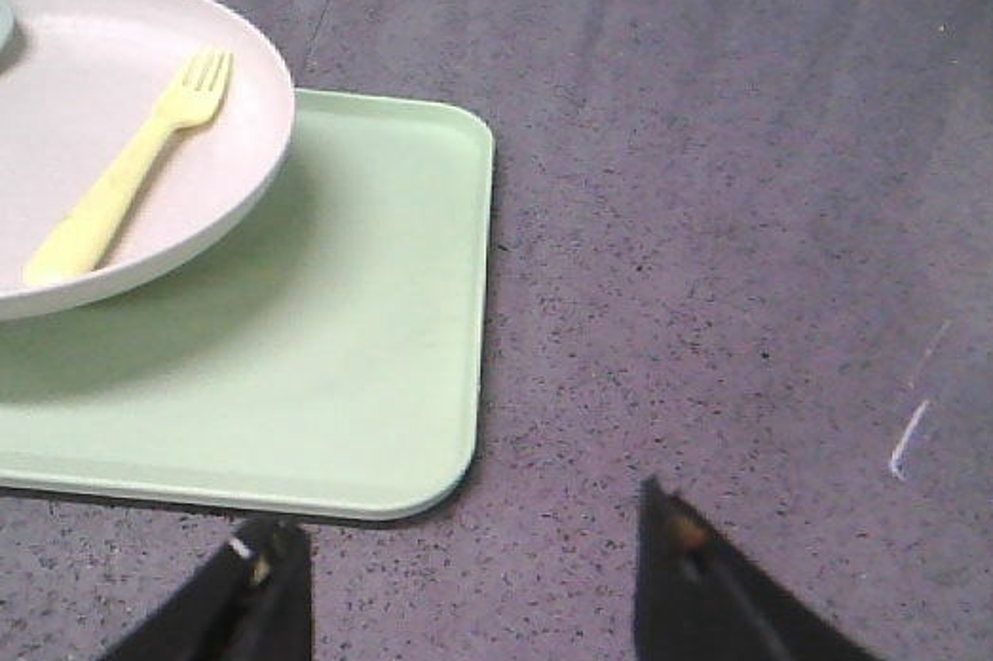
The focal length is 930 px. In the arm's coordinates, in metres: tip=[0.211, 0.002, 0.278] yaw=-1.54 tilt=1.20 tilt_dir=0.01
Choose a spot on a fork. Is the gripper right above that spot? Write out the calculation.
Fork: pixel (130, 171)
Going straight down, the gripper lands: below the image
Offset right in the image: about -0.145 m
Offset up in the image: about 0.297 m
Image right, in the arm's axes = (cos(yaw), sin(yaw)) = (cos(-1.54), sin(-1.54)) = (0.031, -1.000)
Image up, in the arm's axes = (-sin(yaw), cos(yaw)) = (1.000, 0.031)
Move = offset right * image right + offset up * image up = -0.145 * (0.031, -1.000) + 0.297 * (1.000, 0.031) = (0.293, 0.154) m
Goal = tip + move = (0.211, 0.002) + (0.293, 0.154) = (0.504, 0.156) m
Length of the move = sqrt(0.293^2 + 0.154^2) = 0.331 m
Lined up (within 0.02 m)? 0.331 >= 0.02, so no
